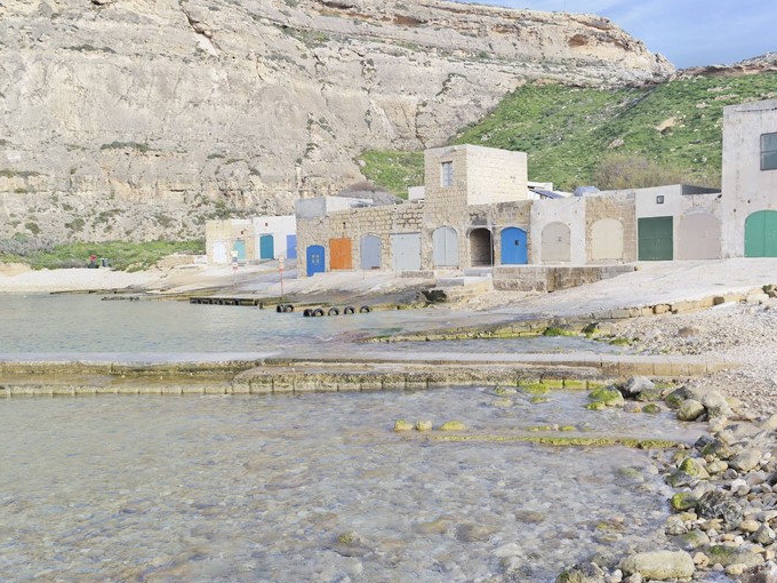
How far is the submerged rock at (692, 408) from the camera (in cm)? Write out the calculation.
Endpoints: (676, 411), (705, 411)
Physical span ~ 33.4 cm
Apparent span = 705 - 676 = 29 px
Focal length ~ 740 px
Depth = focal length * physical span / apparent span = 740 * 33.4 / 29 = 852.3 cm
